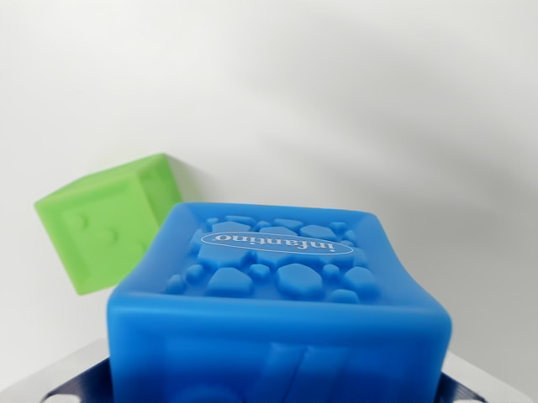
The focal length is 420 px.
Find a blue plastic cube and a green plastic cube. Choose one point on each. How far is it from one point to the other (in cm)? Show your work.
Blue plastic cube: pixel (266, 331), depth ≈ 6.9 cm
Green plastic cube: pixel (102, 220), depth ≈ 21.2 cm
Gap across the image ≈ 8.5 cm
Depth gap = 21.2 - 6.9 = 14.3 cm
Distance = sqrt(gap across the image^2 + depth gap^2) = sqrt(8.5^2 + 14.3^2) = 16.6 cm
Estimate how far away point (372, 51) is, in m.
0.240
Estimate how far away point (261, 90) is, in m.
0.246
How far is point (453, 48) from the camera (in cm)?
24.0
